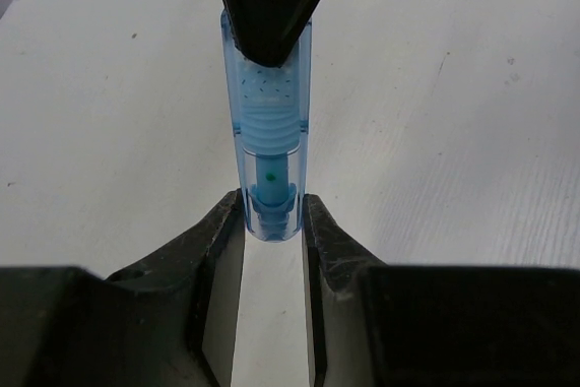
**Question:** Follow the gripper's pointing line: does it get within 2 centimeters of the translucent blue plastic pen near <268, 98>? True or false?
**Answer:** False

**Question:** How far ahead along the tool axis is the translucent blue plastic pen near <268, 98> from the TCP?
**Answer:** 1.2 centimeters or so.

